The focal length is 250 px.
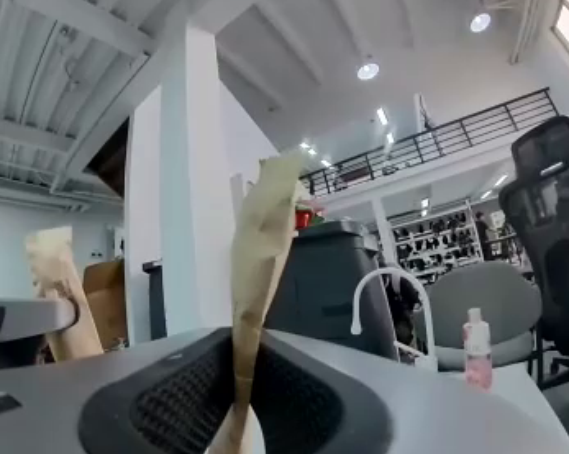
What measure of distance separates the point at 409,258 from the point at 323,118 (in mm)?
4194

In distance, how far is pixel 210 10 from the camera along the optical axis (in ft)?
3.590

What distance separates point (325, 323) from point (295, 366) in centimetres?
89.2

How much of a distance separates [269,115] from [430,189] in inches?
186.77

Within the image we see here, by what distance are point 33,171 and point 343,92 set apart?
6.865m

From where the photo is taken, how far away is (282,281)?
99.4 cm

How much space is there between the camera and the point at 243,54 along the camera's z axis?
459.6cm

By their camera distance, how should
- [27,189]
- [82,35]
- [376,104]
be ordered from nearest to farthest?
[82,35], [27,189], [376,104]

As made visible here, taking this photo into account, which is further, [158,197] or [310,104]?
[310,104]

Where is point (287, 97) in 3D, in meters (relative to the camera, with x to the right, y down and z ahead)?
(0.160, -3.509, 6.220)

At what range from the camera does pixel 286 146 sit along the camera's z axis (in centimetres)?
695.6

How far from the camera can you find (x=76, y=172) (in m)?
2.443

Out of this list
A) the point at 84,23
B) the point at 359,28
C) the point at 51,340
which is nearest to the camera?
the point at 51,340

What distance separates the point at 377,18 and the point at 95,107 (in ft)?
17.652

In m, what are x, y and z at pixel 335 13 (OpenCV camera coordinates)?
(1.144, -4.126, 3.884)

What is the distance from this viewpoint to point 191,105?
0.953 metres

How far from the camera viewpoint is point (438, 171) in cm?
526.4

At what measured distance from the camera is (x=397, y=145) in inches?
233.32

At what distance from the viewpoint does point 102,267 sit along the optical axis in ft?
4.686

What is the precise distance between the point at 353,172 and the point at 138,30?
19.504 feet

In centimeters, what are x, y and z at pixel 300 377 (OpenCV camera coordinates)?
(0.7, 5.1, 7.9)

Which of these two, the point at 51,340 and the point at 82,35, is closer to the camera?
the point at 51,340
